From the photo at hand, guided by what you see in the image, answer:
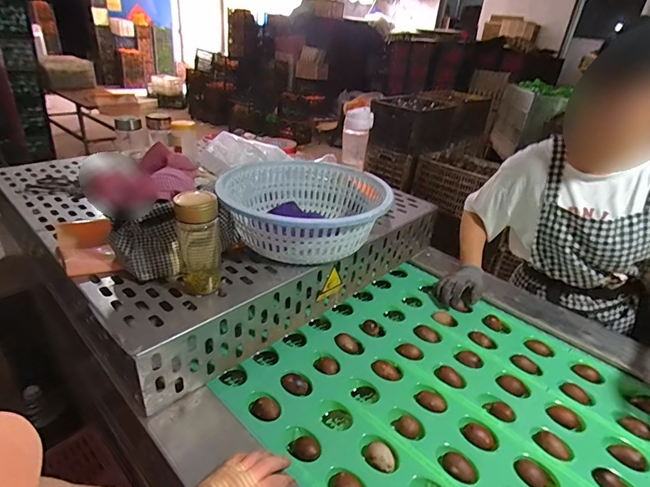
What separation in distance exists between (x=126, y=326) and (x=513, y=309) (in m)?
0.85

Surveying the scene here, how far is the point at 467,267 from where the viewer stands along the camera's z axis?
1.04 metres

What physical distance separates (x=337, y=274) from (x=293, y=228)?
204 mm

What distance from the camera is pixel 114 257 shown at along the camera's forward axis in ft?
2.46

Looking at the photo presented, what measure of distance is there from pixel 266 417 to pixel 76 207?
0.66 metres

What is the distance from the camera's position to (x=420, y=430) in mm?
677

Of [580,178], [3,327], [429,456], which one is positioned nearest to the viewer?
[429,456]

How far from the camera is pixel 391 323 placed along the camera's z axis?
0.93 m

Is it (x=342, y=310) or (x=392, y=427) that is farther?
(x=342, y=310)

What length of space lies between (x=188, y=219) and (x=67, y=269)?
264 mm

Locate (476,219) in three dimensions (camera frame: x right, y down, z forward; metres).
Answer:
(0.414, -0.065, 1.072)

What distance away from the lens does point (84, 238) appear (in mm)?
801

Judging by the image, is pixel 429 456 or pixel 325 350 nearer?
pixel 429 456

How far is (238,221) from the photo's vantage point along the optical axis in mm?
795

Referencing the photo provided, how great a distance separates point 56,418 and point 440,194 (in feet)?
5.67

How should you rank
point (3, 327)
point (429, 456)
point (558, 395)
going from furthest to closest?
1. point (3, 327)
2. point (558, 395)
3. point (429, 456)

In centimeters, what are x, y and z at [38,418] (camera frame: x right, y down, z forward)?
(-89.1, 54.5, 121.9)

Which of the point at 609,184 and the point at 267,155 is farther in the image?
the point at 267,155

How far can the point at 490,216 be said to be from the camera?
1028 millimetres

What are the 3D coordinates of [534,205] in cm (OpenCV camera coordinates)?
(49.0, -9.0, 91.6)

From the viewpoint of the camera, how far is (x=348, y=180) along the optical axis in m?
0.99

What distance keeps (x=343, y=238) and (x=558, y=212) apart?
20.02 inches

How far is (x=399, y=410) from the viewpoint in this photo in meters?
0.71
